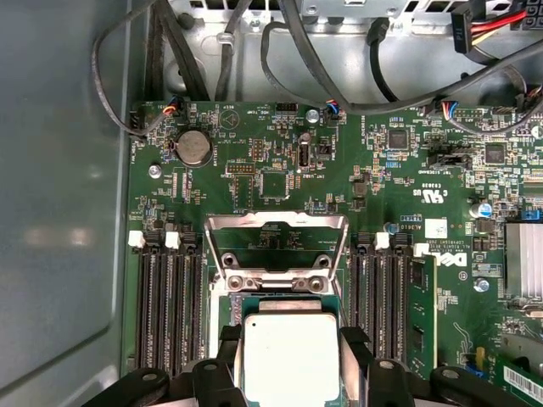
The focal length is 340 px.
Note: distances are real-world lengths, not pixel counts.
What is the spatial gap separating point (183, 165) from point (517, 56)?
0.655 ft

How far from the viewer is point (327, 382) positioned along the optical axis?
0.14 metres

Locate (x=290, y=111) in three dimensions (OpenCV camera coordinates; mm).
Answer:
(11, -58, 200)

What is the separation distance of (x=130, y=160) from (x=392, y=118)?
162 mm

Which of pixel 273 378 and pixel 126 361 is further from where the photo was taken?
pixel 126 361

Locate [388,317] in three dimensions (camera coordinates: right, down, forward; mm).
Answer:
(68, 64, 194)

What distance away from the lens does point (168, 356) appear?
7.71 inches

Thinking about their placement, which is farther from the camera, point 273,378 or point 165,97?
point 165,97

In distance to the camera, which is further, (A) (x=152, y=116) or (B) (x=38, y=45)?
(A) (x=152, y=116)

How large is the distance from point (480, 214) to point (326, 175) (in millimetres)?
91

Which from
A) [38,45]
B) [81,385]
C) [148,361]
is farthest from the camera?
[148,361]

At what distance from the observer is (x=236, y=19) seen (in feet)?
0.70

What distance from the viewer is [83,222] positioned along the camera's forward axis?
6.44 inches

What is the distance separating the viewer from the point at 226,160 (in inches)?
8.03

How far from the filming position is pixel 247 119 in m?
0.20

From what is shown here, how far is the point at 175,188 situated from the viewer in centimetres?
20.3

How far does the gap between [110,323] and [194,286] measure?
0.05m

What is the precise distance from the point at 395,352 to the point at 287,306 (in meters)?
0.09

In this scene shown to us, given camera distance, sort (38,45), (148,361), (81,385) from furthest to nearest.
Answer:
(148,361) → (81,385) → (38,45)

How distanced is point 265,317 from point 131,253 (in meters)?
0.10

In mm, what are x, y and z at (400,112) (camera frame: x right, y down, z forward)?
(79, -59, 204)

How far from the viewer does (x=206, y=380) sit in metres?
0.10

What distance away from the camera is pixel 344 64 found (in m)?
0.22
